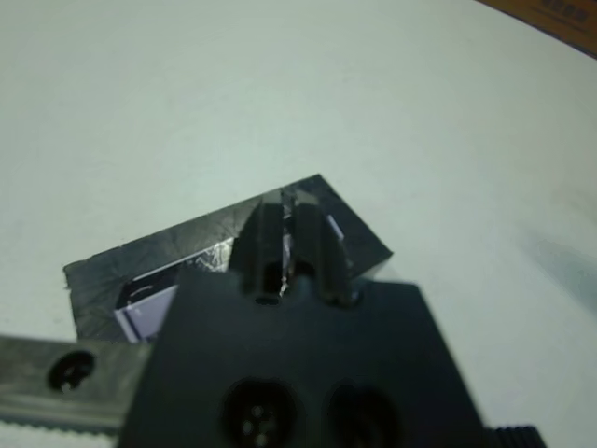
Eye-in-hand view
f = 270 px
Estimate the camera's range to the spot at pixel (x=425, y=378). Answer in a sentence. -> It's roughly 44 millimetres from the lens.
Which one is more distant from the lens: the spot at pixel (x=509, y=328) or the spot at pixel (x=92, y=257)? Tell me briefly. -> Looks like the spot at pixel (x=509, y=328).
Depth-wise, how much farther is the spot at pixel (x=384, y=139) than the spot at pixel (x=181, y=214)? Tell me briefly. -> Just about 55 millimetres.
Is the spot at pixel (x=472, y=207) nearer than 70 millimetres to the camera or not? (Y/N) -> N
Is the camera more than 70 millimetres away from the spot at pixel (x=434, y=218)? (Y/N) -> Y
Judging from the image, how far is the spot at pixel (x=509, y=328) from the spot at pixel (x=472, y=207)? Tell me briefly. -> Just about 69 millimetres.
